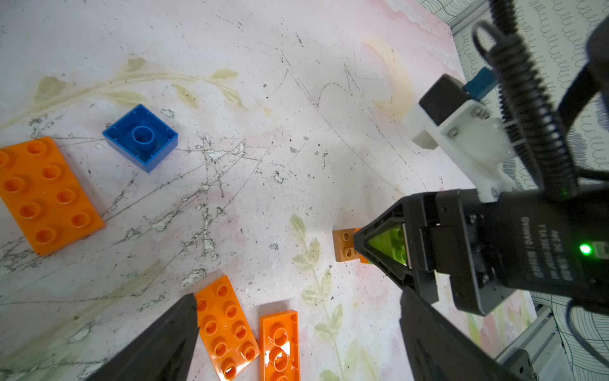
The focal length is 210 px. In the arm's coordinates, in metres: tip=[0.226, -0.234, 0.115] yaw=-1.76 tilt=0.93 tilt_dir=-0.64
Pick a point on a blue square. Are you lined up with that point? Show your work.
Blue square: pixel (141, 137)
Spot straight below the gripper: (239, 287)
Offset right in the image ≈ -0.085 m
Offset up in the image ≈ 0.100 m
Image right, in the arm's axes = (cos(yaw), sin(yaw)) = (cos(-1.76), sin(-1.76)) = (-0.188, -0.982)
Image up, in the arm's axes = (-sin(yaw), cos(yaw)) = (0.982, -0.188)
Move = offset right × image right + offset up × image up = -0.085 × (-0.188, -0.982) + 0.100 × (0.982, -0.188) = (0.114, 0.065) m
New position = tip + move = (0.226, -0.234) + (0.114, 0.065) = (0.340, -0.169) m
Distance to move = √(0.114² + 0.065²) = 0.131 m
Lined up (within 0.02 m)? 0.131 ≥ 0.02, so no
